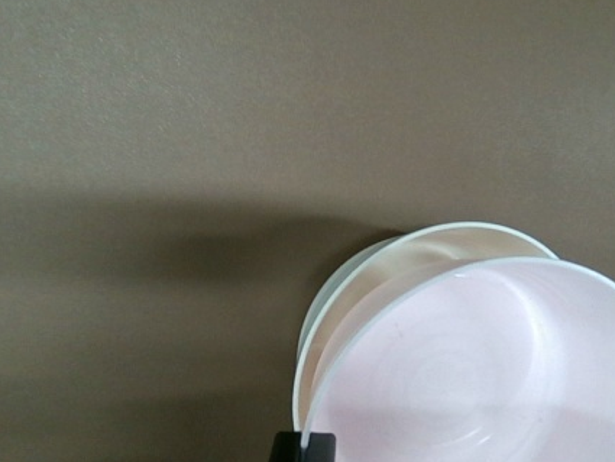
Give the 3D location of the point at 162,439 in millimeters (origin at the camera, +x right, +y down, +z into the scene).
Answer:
(-58, 84, 224)

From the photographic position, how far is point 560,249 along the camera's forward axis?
9.99 inches

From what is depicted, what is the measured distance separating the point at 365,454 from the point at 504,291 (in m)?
0.077

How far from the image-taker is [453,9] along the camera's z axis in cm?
22.5

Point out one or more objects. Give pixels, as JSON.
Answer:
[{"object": "white bowl", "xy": [378, 280]}]

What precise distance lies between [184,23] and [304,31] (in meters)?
0.043

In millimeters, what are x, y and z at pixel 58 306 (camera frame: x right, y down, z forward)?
(-91, 28, 208)

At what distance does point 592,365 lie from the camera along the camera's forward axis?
0.593ft

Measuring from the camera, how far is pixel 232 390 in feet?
0.747

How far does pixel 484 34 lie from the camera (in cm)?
22.9

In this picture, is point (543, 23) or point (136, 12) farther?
point (543, 23)

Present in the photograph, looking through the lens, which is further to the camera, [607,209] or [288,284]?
[607,209]

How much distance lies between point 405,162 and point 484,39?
0.060 meters

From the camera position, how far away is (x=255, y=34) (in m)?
0.209

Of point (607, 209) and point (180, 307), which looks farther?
point (607, 209)

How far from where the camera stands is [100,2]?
0.197 metres

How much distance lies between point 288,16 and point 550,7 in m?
0.113

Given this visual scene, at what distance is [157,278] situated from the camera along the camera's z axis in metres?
0.214
